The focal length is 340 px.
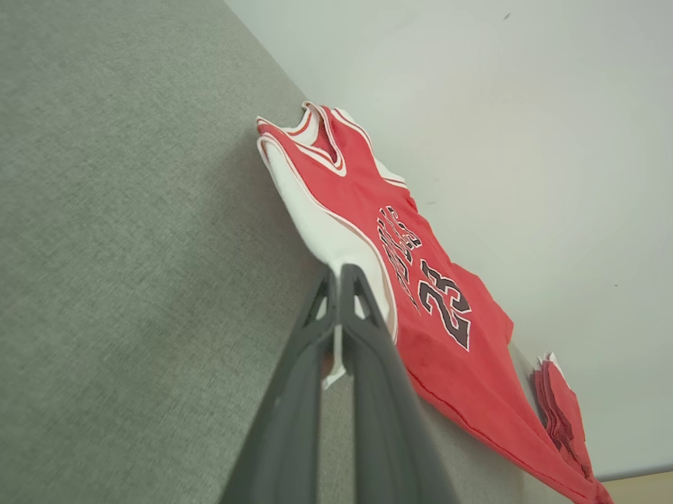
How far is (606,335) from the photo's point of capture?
0.764m

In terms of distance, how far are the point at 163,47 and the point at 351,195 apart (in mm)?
175

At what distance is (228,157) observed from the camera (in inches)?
9.08

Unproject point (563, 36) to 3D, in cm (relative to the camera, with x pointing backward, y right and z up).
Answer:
(-47.3, 32.0, 30.4)

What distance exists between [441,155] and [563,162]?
20.3 cm

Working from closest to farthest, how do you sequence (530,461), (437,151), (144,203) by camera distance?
(144,203)
(530,461)
(437,151)

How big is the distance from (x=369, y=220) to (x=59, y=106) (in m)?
0.223

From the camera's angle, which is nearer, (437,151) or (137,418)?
(137,418)

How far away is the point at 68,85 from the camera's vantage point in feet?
0.554

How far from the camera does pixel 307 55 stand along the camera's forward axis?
1.760ft

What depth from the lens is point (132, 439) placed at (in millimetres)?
127

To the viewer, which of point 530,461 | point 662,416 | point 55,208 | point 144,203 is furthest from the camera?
point 662,416

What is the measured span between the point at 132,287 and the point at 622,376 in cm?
111.3

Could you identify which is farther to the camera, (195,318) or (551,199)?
(551,199)

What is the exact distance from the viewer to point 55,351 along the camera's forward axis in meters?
0.122

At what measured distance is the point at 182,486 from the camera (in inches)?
5.16

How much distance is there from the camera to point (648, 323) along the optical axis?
723 millimetres

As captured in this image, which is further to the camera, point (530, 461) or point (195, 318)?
point (530, 461)

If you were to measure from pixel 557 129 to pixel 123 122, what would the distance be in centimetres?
60.6

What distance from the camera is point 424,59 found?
0.519 m

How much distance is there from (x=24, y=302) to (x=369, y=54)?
543 mm

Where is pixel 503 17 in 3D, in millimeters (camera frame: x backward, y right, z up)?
(-474, 234, 328)

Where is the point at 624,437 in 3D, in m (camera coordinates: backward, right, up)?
(-0.975, 0.886, -0.571)
